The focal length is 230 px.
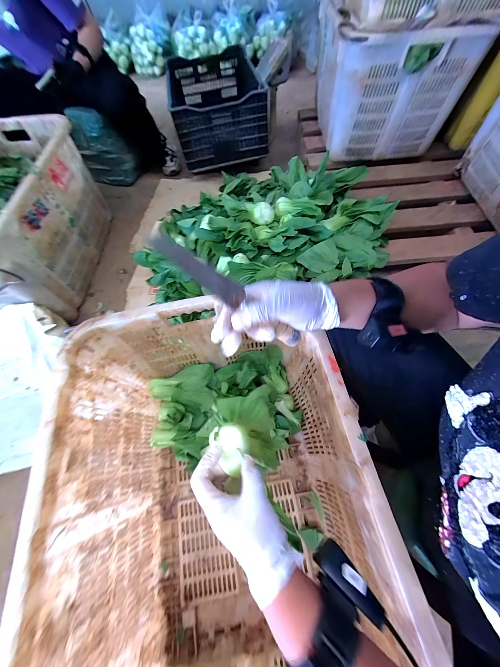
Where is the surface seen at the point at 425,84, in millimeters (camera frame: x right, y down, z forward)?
(558, -795, 748)

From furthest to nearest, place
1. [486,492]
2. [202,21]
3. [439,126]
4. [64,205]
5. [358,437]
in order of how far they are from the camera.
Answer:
[202,21], [439,126], [64,205], [358,437], [486,492]

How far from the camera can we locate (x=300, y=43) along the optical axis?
1399mm

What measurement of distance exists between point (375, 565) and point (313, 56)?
7.684 feet

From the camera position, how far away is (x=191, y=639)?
0.489m

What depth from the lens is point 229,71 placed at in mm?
1186

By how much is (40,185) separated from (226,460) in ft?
2.888

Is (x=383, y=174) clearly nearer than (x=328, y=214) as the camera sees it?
No

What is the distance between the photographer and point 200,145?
3.172 feet

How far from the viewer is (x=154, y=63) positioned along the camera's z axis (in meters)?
1.556

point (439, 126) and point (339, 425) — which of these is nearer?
point (339, 425)

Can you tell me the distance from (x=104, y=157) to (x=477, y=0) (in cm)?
130.2

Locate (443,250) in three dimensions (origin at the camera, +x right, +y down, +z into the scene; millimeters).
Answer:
(631, -270, 765)

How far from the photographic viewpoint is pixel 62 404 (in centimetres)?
38.3

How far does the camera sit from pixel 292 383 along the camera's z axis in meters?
0.645

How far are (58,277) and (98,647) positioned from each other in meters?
0.847

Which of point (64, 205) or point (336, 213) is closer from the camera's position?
point (336, 213)

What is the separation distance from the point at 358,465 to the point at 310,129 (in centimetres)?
144.5

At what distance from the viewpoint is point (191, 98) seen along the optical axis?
118.8 cm

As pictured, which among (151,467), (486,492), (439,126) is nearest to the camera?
(486,492)

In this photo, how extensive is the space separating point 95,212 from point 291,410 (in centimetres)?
103.3

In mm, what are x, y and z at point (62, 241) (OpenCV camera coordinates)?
(-599, -295, 751)

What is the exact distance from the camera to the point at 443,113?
0.826 meters
